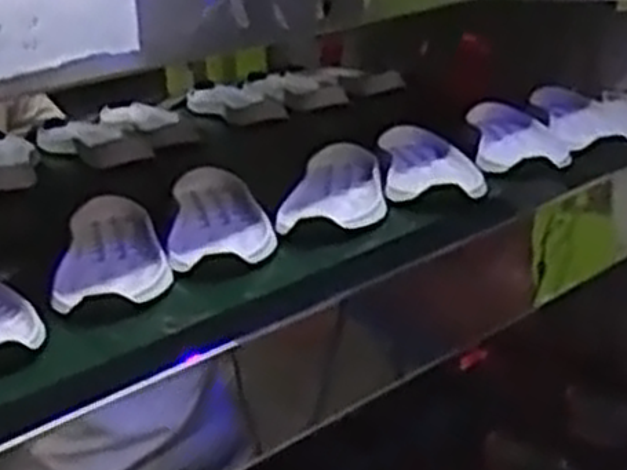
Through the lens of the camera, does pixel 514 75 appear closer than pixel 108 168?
No

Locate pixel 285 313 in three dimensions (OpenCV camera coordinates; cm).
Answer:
(-1.7, 5.0, 67.3)

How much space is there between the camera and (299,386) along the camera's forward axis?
3.785ft

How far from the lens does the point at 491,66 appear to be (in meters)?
1.315

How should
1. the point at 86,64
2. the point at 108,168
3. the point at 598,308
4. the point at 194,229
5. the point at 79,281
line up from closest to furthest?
the point at 86,64
the point at 79,281
the point at 194,229
the point at 108,168
the point at 598,308

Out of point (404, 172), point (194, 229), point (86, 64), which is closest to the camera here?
point (86, 64)

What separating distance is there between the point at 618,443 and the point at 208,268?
515mm

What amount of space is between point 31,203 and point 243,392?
29.5 centimetres

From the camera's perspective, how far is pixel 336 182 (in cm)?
93.9

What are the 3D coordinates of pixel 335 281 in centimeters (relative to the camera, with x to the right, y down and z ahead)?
(1.5, 3.1, 71.3)

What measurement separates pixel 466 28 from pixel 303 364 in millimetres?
481

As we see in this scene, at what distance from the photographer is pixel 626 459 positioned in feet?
3.409

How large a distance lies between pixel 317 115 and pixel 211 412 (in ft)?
1.280

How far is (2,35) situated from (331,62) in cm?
92.2

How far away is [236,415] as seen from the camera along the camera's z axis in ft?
3.668

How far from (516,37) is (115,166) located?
515 millimetres

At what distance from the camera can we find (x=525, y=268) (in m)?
1.275

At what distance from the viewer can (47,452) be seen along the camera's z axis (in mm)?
1103

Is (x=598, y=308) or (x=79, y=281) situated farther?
(x=598, y=308)

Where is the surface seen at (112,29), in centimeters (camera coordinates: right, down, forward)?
(-12.4, -12.7, 65.5)

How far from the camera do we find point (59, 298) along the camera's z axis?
0.721 metres

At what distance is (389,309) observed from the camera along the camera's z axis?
4.172ft

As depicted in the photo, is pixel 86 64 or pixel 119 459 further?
pixel 119 459
